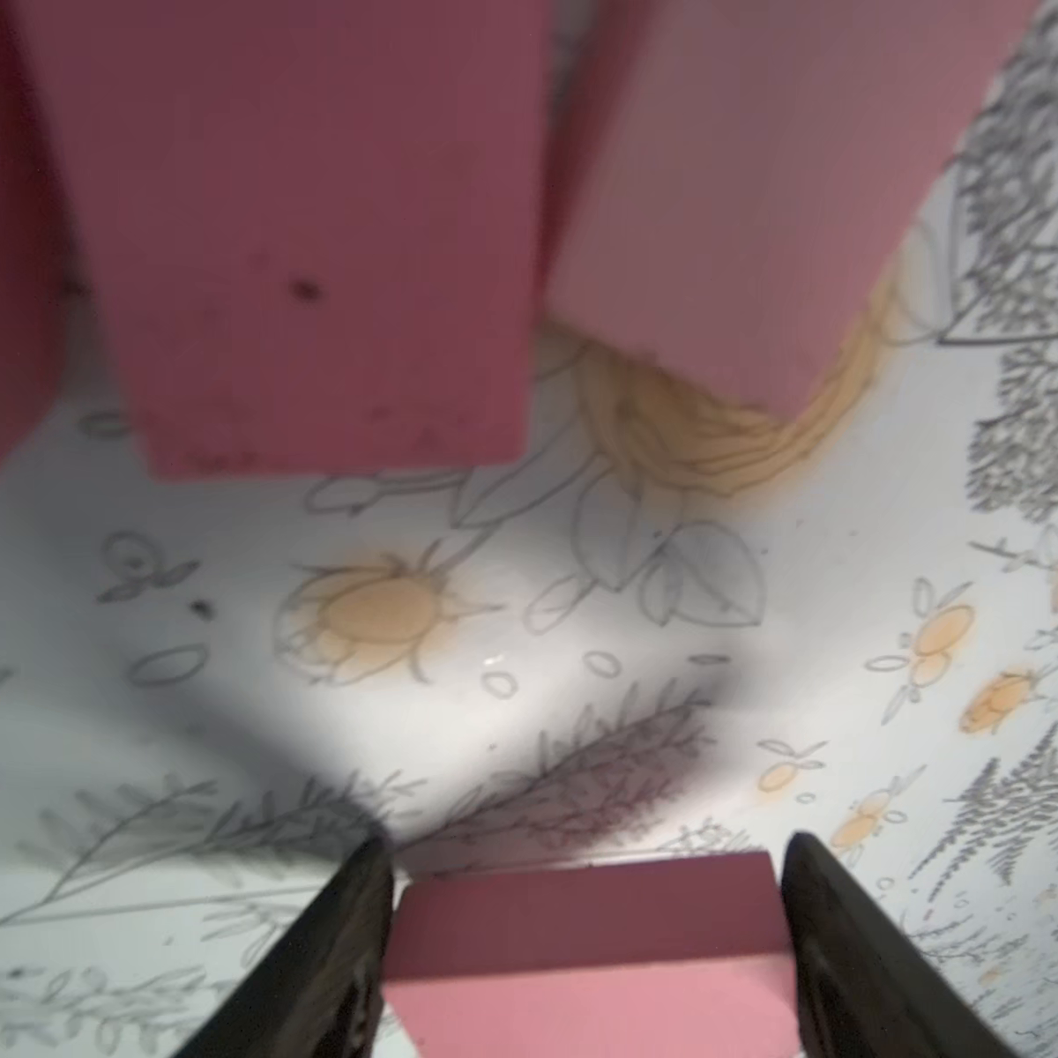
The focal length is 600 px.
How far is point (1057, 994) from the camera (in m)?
0.349
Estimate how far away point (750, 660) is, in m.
0.100
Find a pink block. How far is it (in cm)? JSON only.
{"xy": [626, 960], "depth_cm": 8.6}
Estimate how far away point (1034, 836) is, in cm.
19.2
